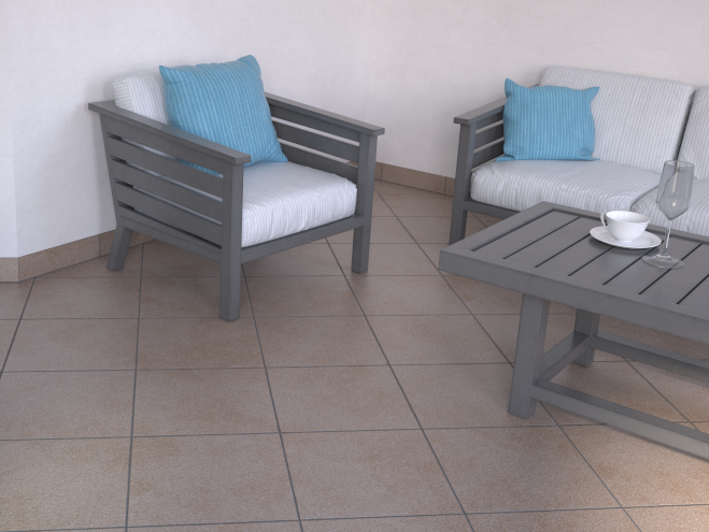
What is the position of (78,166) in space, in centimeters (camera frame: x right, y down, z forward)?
(-107, -39, 361)

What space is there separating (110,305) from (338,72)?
6.81ft

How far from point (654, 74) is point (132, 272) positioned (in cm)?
244

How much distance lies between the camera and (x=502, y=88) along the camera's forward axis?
471 cm

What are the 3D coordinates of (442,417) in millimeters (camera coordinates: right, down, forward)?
(250, 433, 2779)

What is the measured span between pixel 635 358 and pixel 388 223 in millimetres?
1689

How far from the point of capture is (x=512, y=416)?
2818 millimetres

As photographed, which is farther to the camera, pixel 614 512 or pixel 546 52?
pixel 546 52

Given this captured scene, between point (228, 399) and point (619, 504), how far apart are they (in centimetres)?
109

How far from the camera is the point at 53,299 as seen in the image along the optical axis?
339cm

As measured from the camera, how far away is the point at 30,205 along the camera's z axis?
347cm

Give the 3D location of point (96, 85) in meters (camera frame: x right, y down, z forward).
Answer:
(-0.99, -0.69, 3.59)

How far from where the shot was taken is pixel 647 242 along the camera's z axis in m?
2.90

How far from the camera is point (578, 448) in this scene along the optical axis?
8.77 feet

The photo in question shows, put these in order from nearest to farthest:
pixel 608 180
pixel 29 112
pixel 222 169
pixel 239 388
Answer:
pixel 239 388, pixel 222 169, pixel 29 112, pixel 608 180

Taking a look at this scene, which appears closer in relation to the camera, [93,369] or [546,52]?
[93,369]

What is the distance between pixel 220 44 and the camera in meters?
4.11

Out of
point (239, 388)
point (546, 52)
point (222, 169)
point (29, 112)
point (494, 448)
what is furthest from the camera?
point (546, 52)

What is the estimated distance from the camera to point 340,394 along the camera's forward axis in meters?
2.86

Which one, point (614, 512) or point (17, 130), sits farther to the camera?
point (17, 130)

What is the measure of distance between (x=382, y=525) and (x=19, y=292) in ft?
5.89

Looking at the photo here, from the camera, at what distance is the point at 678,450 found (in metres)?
2.70

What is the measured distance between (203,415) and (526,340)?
0.93m
